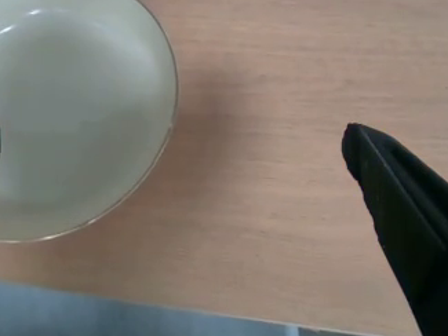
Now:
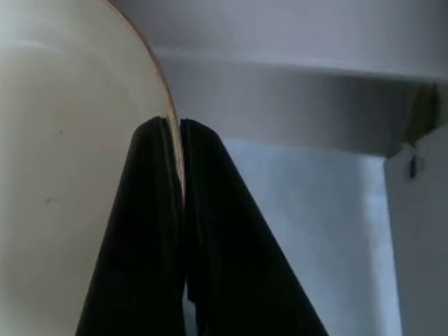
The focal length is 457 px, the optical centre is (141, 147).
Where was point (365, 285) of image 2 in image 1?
out of view
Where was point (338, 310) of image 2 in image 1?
out of view
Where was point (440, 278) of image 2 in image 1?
out of view
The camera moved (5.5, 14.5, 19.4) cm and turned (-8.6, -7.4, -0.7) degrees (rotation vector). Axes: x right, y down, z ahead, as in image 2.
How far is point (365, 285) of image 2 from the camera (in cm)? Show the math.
In image 1: out of view, so can't triangulate
Estimated depth ≈ 66.3 cm
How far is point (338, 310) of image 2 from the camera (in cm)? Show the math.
In image 1: out of view, so can't triangulate
Estimated depth ≈ 66.6 cm
